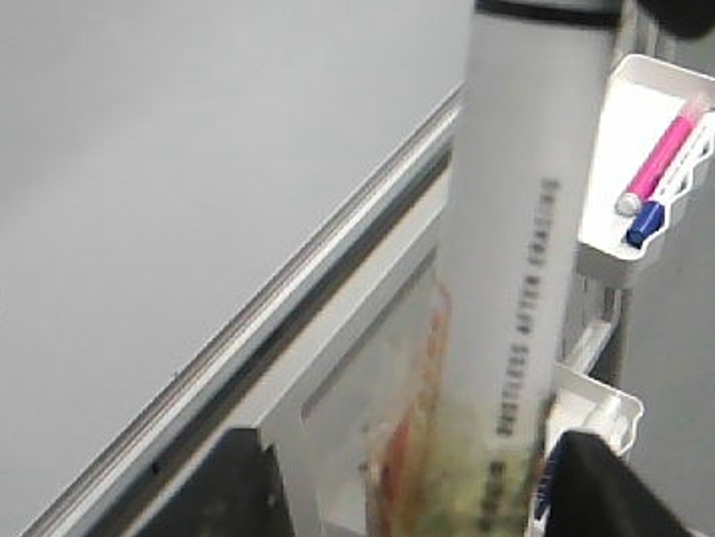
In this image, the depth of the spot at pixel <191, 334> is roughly 343 mm.
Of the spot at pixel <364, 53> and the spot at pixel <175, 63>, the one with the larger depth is the spot at pixel <364, 53>.
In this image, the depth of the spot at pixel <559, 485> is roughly 104 mm.
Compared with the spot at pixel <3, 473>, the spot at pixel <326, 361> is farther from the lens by 148 mm.
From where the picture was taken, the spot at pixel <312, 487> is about 466 mm away.
